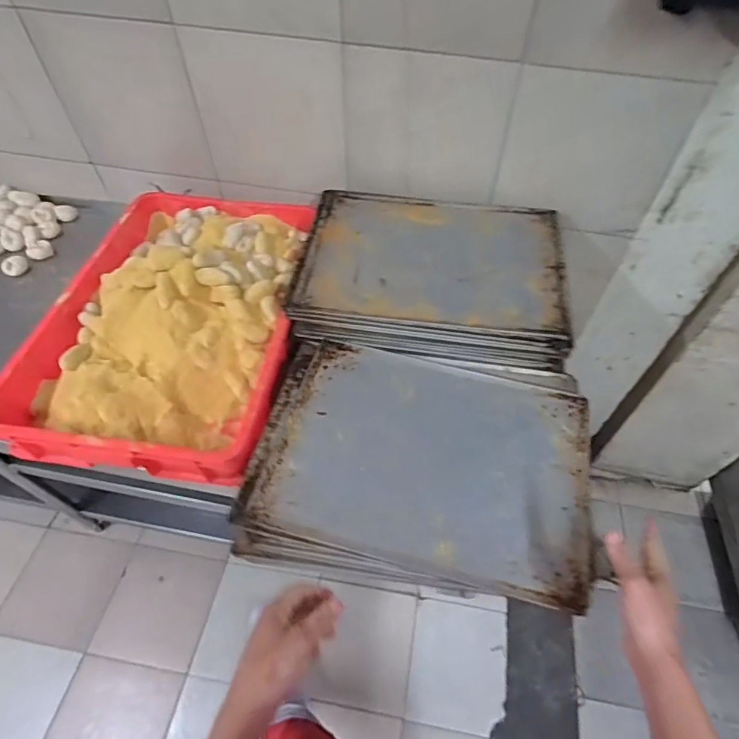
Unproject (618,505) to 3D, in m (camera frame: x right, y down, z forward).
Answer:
(0.857, 0.467, 1.600)

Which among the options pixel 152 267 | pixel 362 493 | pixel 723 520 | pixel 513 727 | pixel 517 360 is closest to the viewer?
pixel 362 493

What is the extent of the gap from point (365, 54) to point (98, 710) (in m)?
1.681

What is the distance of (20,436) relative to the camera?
2.414ft

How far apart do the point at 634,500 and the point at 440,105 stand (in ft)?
4.751

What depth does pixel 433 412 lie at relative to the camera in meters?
0.736

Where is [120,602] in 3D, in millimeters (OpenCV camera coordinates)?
(-729, 686, 1438)

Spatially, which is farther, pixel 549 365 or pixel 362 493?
pixel 549 365

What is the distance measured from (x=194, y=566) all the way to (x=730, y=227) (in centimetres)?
159.9

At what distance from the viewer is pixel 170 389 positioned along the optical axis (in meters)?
0.812

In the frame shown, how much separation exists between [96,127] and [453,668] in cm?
157.5

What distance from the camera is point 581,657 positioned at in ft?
4.289

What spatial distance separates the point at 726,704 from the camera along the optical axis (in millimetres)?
1246

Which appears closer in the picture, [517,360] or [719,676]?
[517,360]

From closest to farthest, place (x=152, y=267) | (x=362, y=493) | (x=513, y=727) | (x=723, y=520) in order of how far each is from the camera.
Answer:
(x=362, y=493), (x=152, y=267), (x=513, y=727), (x=723, y=520)

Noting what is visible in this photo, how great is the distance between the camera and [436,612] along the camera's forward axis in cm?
136.4

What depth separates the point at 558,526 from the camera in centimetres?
62.8

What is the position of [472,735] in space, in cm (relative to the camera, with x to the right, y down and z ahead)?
(26.7, 93.8, 122.0)

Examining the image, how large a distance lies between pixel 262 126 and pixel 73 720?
1.548 m

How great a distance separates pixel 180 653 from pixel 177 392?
956 mm

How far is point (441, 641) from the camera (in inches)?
52.45

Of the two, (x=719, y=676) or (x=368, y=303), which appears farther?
(x=719, y=676)

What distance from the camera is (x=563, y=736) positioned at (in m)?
1.218
